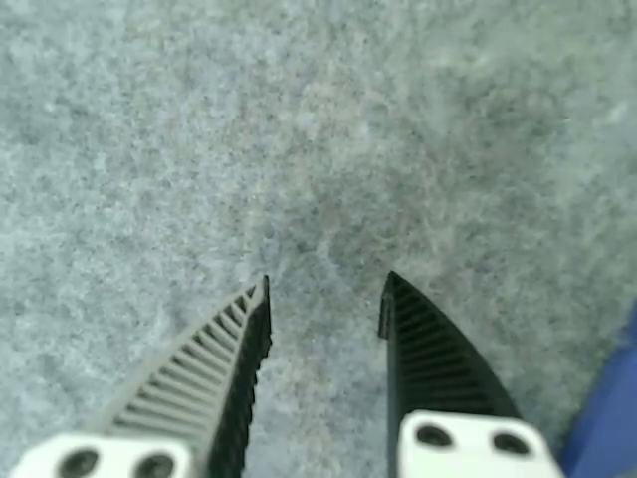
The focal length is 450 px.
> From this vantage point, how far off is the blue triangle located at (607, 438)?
13.0cm
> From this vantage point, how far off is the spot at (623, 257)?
12.9cm
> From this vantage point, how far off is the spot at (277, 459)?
14.3cm
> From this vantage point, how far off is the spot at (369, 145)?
12.4cm
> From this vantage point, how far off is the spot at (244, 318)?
10.9cm
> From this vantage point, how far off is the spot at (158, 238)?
13.2cm
